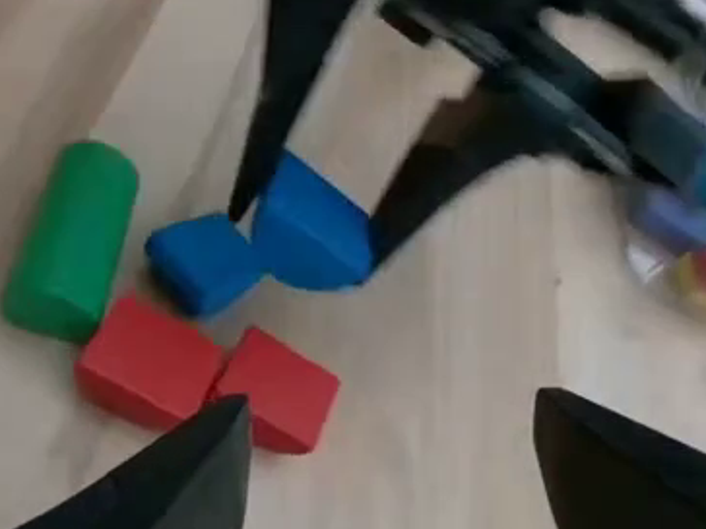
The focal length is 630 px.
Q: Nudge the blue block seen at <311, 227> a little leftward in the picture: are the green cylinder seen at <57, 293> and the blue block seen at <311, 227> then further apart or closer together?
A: Closer together.
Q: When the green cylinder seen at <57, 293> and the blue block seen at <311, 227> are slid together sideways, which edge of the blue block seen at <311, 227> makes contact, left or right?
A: Left.
